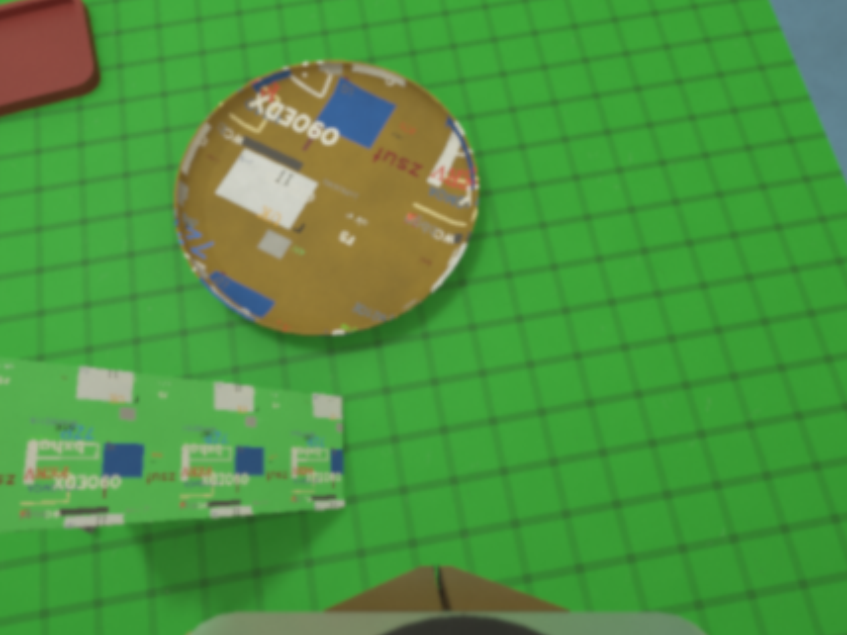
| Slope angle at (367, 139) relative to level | 0 deg |
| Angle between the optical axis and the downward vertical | 18 deg |
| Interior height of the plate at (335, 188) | 0.013 meters |
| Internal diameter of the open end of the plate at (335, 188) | 0.195 meters |
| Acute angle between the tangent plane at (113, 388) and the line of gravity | 41 deg |
